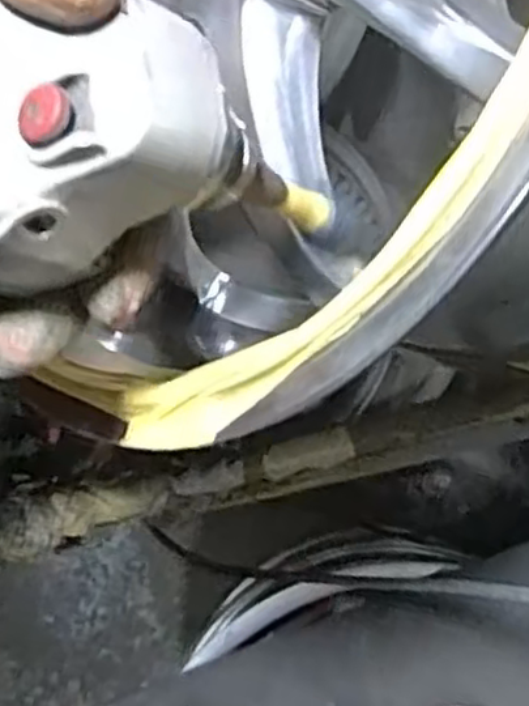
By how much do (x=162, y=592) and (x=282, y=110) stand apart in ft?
2.953

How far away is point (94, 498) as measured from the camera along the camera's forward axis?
1.499 ft

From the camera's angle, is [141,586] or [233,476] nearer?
[233,476]

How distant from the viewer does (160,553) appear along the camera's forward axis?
1143 mm

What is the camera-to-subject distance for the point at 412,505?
111.3cm

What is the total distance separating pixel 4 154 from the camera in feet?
0.697

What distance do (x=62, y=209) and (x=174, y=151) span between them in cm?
3.2

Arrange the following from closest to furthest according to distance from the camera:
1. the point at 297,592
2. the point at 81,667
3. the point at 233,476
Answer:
1. the point at 233,476
2. the point at 297,592
3. the point at 81,667

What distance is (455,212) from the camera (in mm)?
213

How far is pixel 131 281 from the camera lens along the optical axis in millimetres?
258

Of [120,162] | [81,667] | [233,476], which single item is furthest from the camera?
[81,667]

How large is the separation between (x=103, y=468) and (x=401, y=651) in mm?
390

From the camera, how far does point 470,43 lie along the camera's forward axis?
26.4 cm

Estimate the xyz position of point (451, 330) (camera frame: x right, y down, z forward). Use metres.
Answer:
(0.100, -0.013, 0.456)

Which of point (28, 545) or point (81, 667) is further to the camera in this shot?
point (81, 667)

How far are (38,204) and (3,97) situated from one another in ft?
0.089

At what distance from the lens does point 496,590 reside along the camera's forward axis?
54.9 cm

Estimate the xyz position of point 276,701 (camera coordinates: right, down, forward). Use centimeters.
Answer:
(1.2, 28.3, 72.9)

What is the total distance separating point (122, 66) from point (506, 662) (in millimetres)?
651

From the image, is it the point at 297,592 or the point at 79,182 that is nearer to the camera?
the point at 79,182

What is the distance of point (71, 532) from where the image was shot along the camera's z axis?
46.0 cm

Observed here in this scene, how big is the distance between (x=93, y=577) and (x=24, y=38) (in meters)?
1.004

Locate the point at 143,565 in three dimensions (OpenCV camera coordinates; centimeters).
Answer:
(-15.2, 26.7, 114.0)
